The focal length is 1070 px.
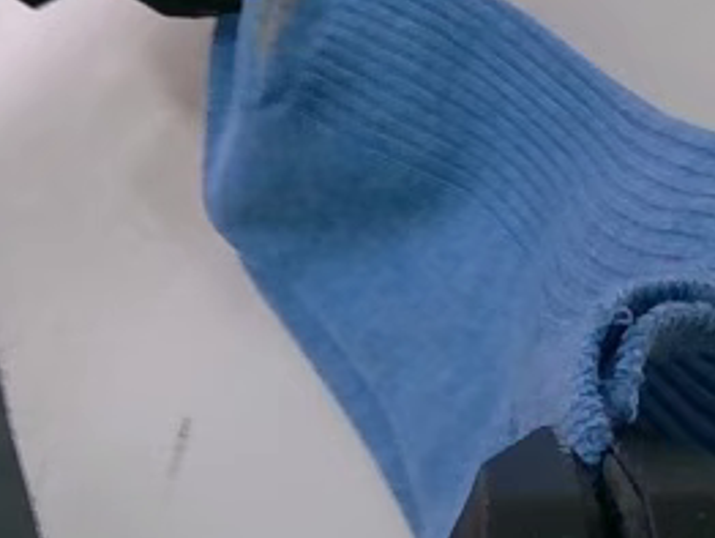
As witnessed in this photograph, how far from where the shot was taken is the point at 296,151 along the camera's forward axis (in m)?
0.237

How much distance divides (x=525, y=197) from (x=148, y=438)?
11.4cm

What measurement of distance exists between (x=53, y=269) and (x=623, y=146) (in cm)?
20.8

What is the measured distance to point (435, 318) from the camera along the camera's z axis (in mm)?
205

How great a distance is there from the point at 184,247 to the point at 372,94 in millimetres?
92

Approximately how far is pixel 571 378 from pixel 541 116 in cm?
12.1

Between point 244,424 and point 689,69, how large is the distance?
124 mm

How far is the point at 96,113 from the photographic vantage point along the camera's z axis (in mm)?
389

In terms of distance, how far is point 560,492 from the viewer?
0.074 m

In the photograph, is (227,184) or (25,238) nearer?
(227,184)

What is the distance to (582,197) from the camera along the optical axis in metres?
0.194

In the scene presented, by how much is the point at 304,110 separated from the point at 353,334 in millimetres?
53

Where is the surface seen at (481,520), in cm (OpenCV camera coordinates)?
(0.9, 1.7, 7.2)

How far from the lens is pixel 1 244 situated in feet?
1.235

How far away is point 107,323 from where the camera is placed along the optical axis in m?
0.305

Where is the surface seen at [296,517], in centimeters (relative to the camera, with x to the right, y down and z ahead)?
(-1.2, 5.0, 21.5)

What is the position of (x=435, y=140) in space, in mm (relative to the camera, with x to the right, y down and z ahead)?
(16, -26, 220)

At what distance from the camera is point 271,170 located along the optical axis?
0.784 ft

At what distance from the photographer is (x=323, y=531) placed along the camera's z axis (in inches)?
8.20
